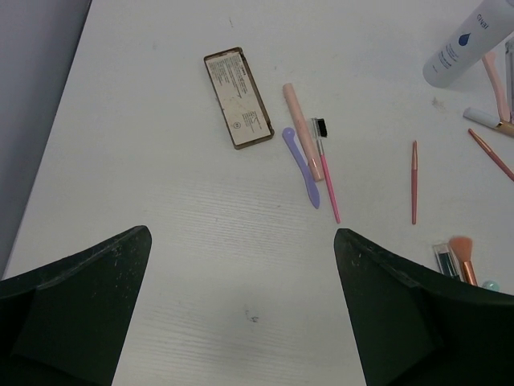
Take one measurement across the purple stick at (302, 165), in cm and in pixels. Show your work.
Actual span ≈ 10.4 cm
Edges: (286, 128), (319, 205)
Apparent span = √((319 - 286)² + (205 - 128)²) = 84 px
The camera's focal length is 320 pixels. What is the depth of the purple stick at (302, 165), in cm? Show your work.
Distance from the camera = focal length × actual span / apparent span = 320 × 10.4 / 84 = 39.6 cm
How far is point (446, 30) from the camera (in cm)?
42.8
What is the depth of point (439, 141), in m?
0.394
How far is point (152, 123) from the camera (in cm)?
39.0
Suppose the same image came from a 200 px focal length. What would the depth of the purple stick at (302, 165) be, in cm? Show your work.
Distance from the camera = focal length × actual span / apparent span = 200 × 10.4 / 84 = 24.8 cm
